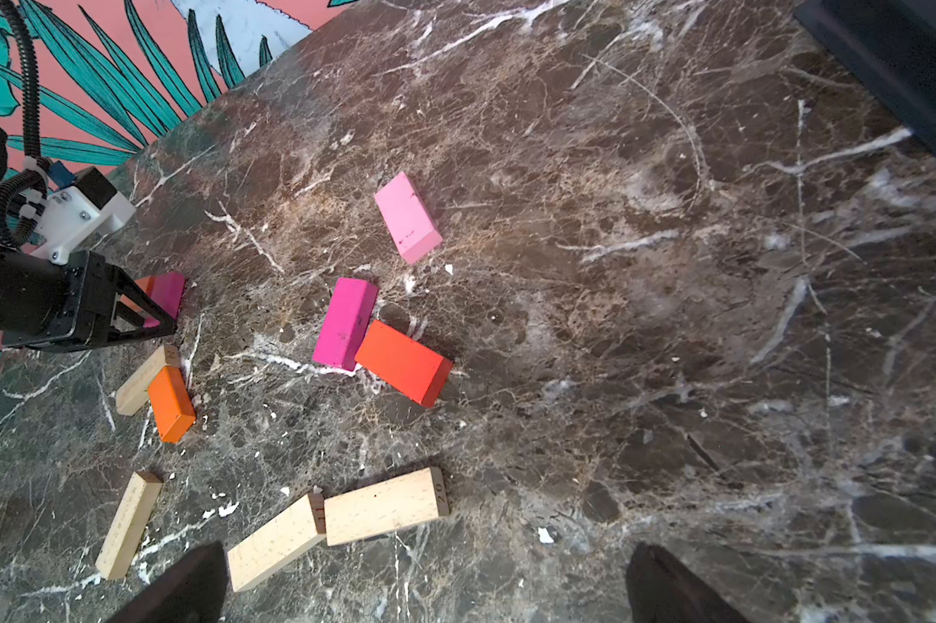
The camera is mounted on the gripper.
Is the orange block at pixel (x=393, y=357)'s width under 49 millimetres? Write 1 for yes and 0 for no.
1
